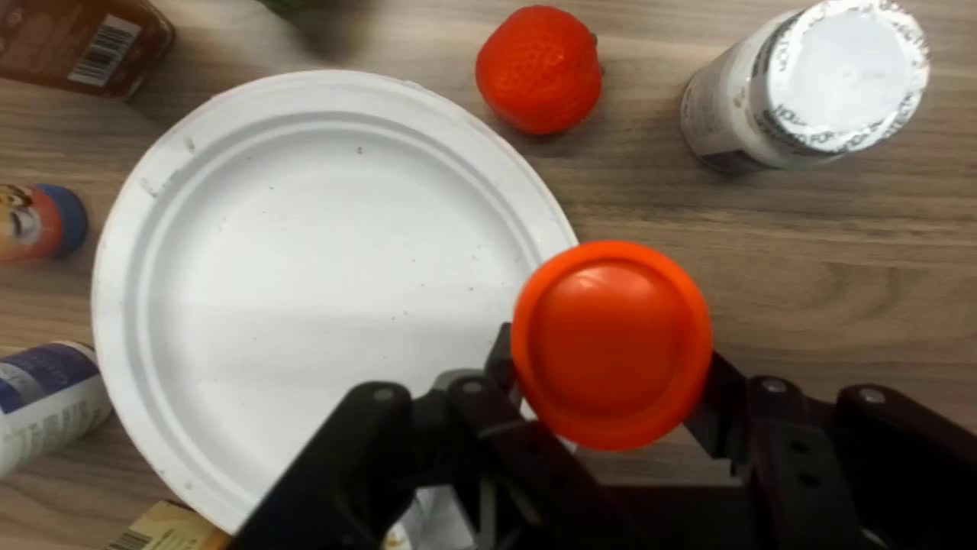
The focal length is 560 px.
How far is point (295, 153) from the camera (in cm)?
24.0
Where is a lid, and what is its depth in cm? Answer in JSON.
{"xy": [611, 344], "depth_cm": 14.7}
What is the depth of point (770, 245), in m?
0.232
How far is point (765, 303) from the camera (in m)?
0.237
